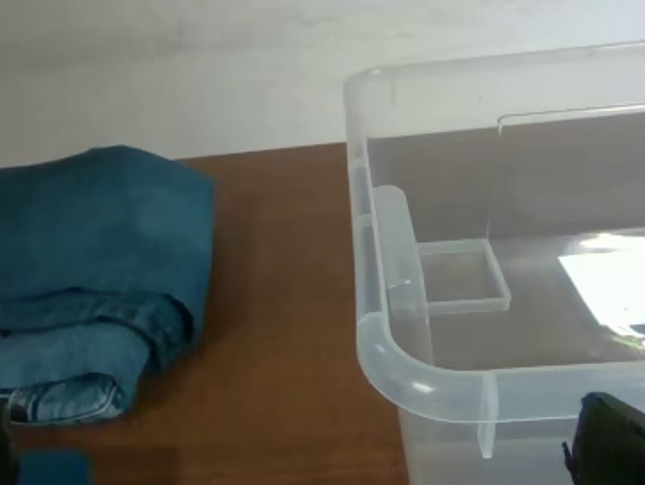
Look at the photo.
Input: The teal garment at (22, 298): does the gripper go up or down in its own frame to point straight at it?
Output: down
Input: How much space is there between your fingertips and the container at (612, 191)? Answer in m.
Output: 0.377
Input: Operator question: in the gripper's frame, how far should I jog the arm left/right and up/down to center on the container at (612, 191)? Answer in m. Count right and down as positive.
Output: (0.216, 0.084)
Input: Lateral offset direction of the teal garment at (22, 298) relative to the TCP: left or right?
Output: left
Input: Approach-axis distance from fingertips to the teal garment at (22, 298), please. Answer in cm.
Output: 22.8
